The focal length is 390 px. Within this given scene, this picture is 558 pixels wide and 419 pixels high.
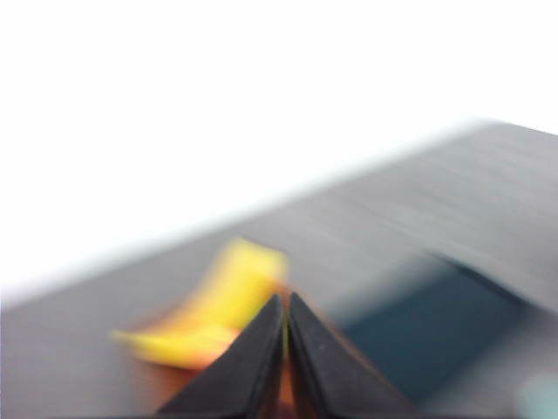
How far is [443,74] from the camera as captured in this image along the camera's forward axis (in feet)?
3.21

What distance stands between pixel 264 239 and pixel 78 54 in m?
0.43

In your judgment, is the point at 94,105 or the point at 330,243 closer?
the point at 94,105

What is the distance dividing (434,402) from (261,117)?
554 millimetres

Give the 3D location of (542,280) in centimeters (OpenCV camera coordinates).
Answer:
(37.8, 10.4, 58.6)

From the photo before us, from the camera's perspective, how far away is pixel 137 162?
68.3cm

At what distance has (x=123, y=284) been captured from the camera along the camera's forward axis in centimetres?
70.0

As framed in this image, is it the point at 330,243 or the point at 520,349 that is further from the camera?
the point at 330,243

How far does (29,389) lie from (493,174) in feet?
3.10

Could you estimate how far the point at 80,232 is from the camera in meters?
0.68

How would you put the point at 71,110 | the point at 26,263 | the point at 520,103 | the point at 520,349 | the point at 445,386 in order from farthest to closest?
the point at 520,103 → the point at 26,263 → the point at 71,110 → the point at 520,349 → the point at 445,386

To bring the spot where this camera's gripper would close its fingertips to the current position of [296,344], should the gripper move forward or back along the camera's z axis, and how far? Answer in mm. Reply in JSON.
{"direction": "back", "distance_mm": 29}

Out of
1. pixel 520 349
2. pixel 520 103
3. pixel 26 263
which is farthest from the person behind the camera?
pixel 520 103

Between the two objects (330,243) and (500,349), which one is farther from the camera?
(330,243)

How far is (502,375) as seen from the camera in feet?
1.50

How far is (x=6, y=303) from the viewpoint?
66.0 centimetres

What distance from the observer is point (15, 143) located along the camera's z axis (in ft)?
1.92

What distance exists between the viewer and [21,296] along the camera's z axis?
66.8 centimetres

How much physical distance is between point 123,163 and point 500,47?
95.6 centimetres

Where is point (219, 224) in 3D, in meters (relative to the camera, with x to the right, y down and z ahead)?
(-0.135, 0.030, 0.808)

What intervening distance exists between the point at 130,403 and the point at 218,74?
0.52 metres

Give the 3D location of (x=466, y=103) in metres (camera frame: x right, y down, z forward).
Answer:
(0.485, -0.285, 1.064)

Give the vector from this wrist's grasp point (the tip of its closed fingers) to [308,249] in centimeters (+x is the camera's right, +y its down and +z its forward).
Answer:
(4.1, 4.2, 60.4)

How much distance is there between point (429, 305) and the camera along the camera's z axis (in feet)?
1.85

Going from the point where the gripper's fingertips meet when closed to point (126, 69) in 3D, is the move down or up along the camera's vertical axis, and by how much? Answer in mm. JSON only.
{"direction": "up", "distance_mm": 250}

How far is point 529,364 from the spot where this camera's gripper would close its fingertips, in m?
0.47

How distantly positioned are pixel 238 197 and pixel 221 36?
301 millimetres
